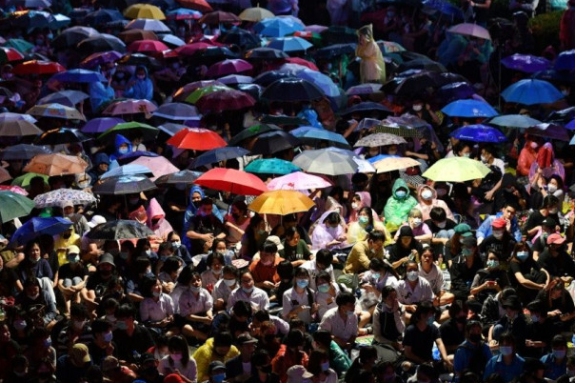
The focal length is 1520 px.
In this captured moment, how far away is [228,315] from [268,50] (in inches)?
411

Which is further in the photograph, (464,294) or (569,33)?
(569,33)

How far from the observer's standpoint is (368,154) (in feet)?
72.9

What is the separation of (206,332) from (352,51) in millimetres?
10670

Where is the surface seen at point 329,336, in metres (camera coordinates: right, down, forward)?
(0.44, 1.49, 15.66)

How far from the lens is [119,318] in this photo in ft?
52.6

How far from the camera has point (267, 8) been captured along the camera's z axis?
103ft

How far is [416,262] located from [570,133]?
5376 mm

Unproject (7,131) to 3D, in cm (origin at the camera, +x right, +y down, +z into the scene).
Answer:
(-418, -90, 2262)

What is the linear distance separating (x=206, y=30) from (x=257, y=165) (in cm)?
913

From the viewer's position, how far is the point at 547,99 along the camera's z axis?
23.8m

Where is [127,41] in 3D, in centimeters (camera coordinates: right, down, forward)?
(-294, -275, 2784)

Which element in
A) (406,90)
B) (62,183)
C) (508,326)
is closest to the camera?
(508,326)

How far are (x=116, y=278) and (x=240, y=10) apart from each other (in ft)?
49.9

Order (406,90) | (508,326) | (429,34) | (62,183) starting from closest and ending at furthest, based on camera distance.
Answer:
1. (508,326)
2. (62,183)
3. (406,90)
4. (429,34)

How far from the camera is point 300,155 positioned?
21.2 m

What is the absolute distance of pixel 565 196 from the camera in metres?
21.7

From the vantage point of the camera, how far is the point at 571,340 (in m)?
16.8

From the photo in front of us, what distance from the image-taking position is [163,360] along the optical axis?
50.3 feet

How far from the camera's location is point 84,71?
25235 millimetres

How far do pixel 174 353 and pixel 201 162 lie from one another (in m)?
6.16

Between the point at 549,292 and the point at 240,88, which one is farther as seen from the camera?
the point at 240,88

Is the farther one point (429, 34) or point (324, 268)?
point (429, 34)
